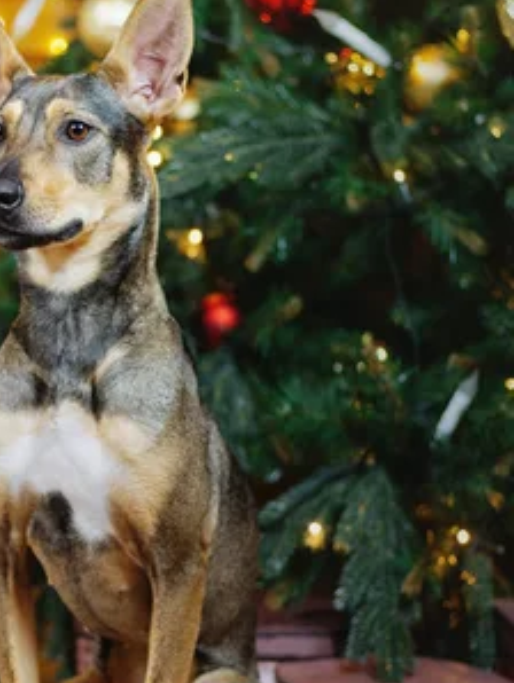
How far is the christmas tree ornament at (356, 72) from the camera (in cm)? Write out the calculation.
Endpoints: (326, 55), (377, 85)
Physical size ≈ 8.9 cm
Apparent size = √((377 - 326)² + (85 - 55)²) = 59 px
Focal length ≈ 1810 px
Depth = focal length · physical size / apparent size = 1810 · 8.9 / 59 = 273.0 cm
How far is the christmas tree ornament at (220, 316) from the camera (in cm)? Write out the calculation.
Endpoints: (217, 290), (217, 342)
Physical size ≈ 7.9 cm
Apparent size = 342 - 290 = 52 px
Depth = focal length · physical size / apparent size = 1810 · 7.9 / 52 = 275.0 cm
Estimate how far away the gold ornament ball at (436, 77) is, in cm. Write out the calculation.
Endpoints: (426, 45), (426, 107)
Physical size ≈ 8.6 cm
Apparent size = 107 - 45 = 62 px
Depth = focal length · physical size / apparent size = 1810 · 8.6 / 62 = 251.1 cm
